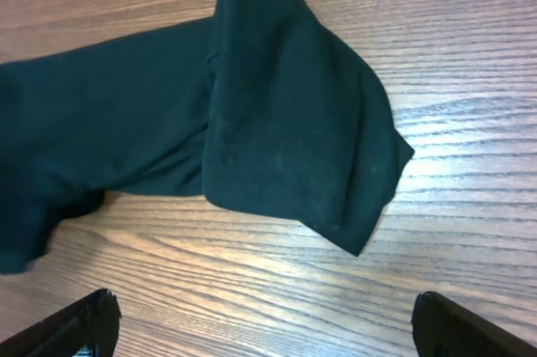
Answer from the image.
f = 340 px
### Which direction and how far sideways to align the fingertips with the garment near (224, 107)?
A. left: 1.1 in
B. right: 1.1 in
A. left: 1.1 in

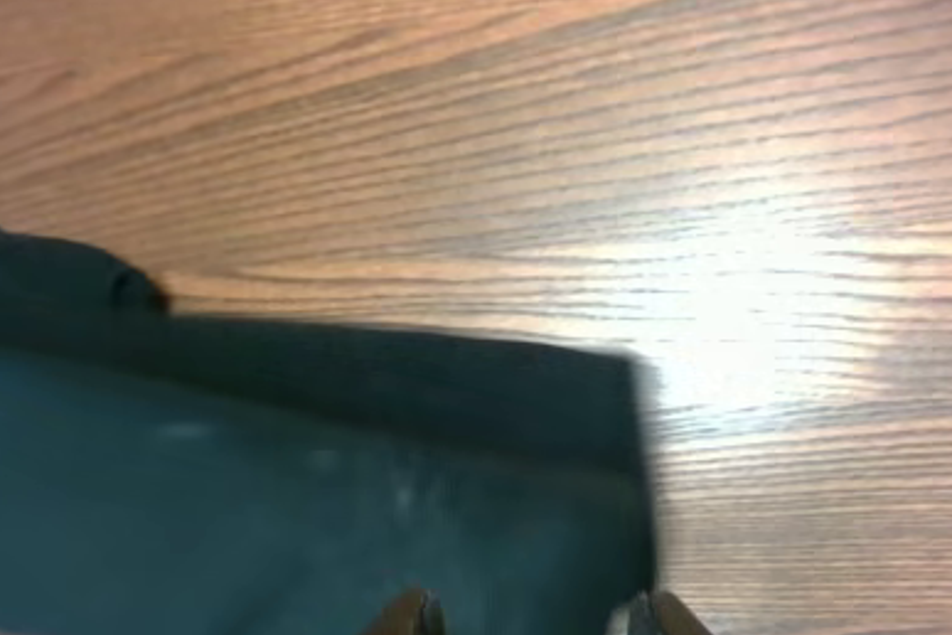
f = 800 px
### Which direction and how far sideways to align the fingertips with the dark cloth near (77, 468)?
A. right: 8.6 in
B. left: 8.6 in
B. left: 8.6 in

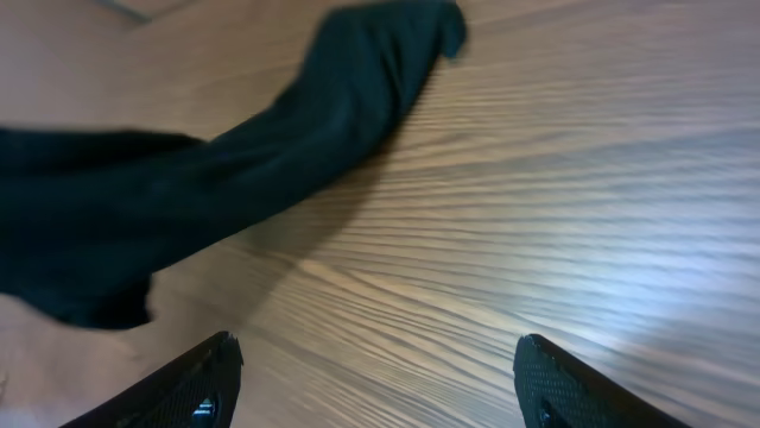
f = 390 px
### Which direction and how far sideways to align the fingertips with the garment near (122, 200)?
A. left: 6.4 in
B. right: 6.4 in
A. left: 6.4 in

